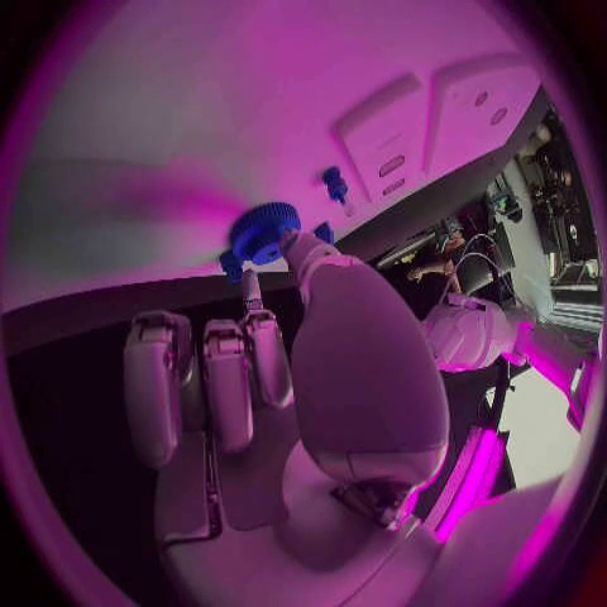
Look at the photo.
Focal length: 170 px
Please estimate how far the spot at (407, 192) lies from the spot at (287, 167). Answer in cm. Answer in a sentence.
Answer: A string stretched from the spot at (407, 192) to the spot at (287, 167) would measure 17cm.
Please estimate how far the spot at (245, 182) lies from the spot at (387, 192). Answer in cm. Answer in a sentence.
Answer: A string stretched from the spot at (245, 182) to the spot at (387, 192) would measure 14cm.
Please estimate how far the spot at (392, 178) lies from the spot at (268, 210). Answer in cm. Answer in a sentence.
Answer: A string stretched from the spot at (392, 178) to the spot at (268, 210) would measure 12cm.
Estimate depth: the spot at (287, 167). Answer in cm. Answer in a sentence.
Answer: The spot at (287, 167) lies at roughly 9cm from the camera.
Would the spot at (407, 192) be farther from the viewpoint than the spot at (180, 239)? Return a boolean.
Answer: True
i need the depth for the spot at (245, 182)
Answer in cm. Answer in a sentence.
Answer: The depth at the spot at (245, 182) is 9cm.
From this vantage point, how far off is the spot at (268, 210), in cm? Answer in a sentence.
Answer: The depth of the spot at (268, 210) is 11cm.
